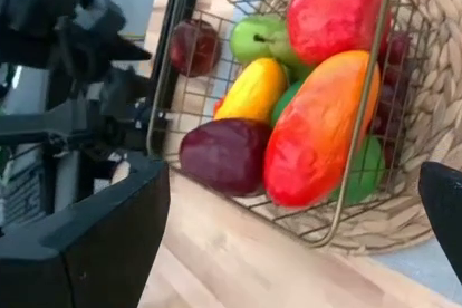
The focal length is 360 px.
Operator: Cropping away the half of the image without the red apple, which half would be kept, right or left?
Options: left | right
Robot: right
Operator: If the camera rolled a full turn around its lens axis, which side of the image would the red apple be on, right or left?
Options: right | left
Robot: right
